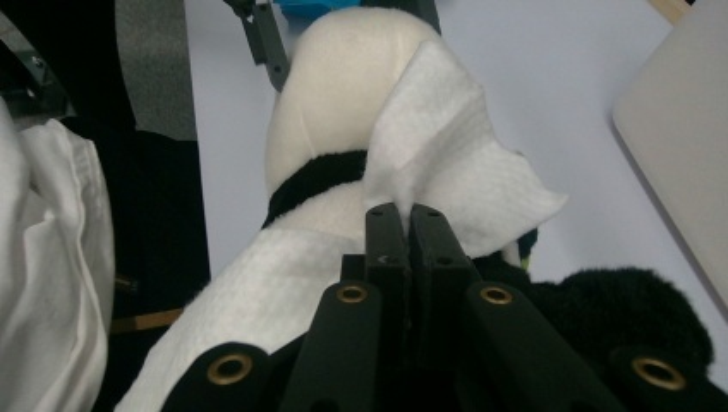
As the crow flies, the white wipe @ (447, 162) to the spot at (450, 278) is 6.9 centimetres.
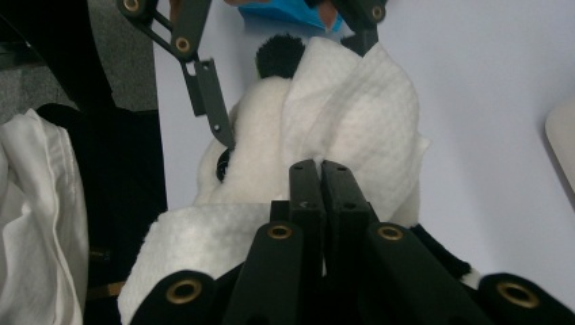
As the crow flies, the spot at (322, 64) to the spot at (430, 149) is 17.6 centimetres.
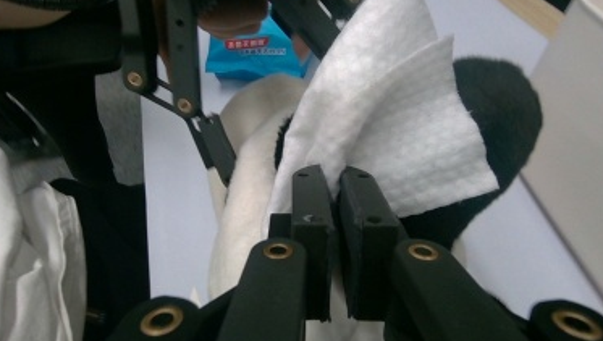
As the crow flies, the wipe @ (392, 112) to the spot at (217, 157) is 8.1 centimetres.
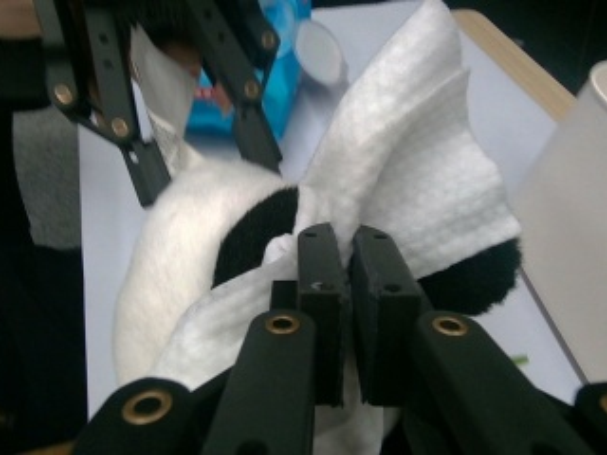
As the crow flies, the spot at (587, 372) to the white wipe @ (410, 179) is 25.2 centimetres.
